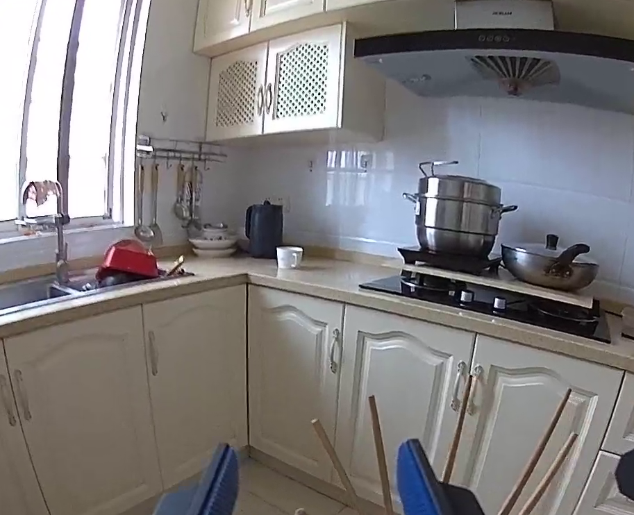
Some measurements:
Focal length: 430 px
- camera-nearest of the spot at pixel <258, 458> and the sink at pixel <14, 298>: the sink at pixel <14, 298>
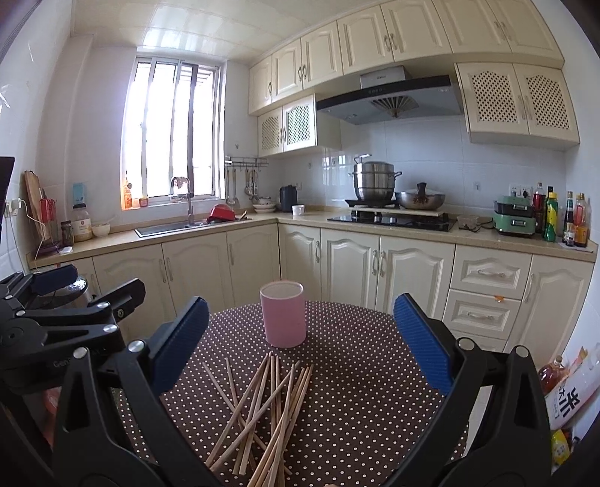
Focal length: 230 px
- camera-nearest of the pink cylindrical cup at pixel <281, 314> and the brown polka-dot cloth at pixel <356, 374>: the brown polka-dot cloth
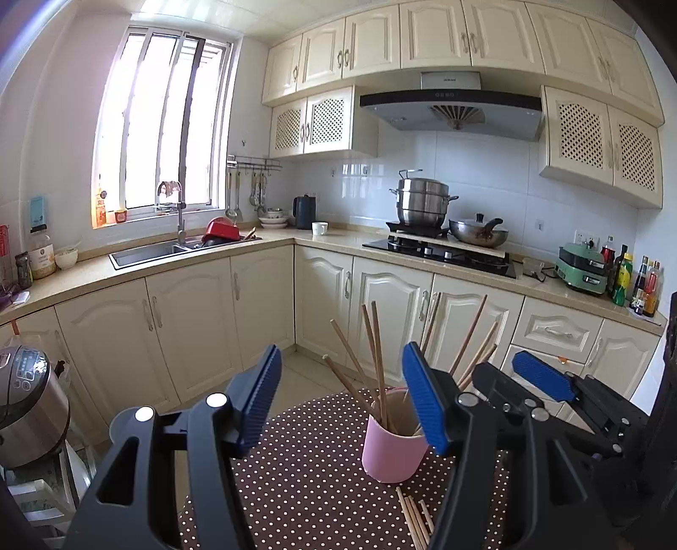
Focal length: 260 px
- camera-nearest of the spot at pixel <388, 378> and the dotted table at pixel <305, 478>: the dotted table at pixel <305, 478>
